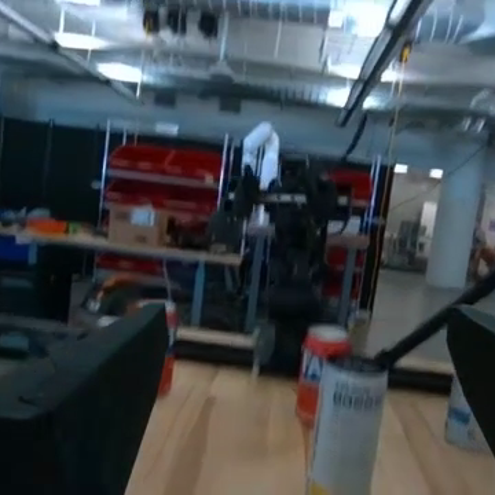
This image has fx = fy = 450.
What is the depth gap between the gripper fingertips and the white can located at 352,377, along the approach direction only?
Answer: 21.4 cm
What left-right shift would put the TCP in line with the white can located at 352,377?
Answer: 5.1 cm right
What is the up/down distance the TCP must travel in the tool frame to align with the white can located at 352,377?
Answer: 16.8 cm down
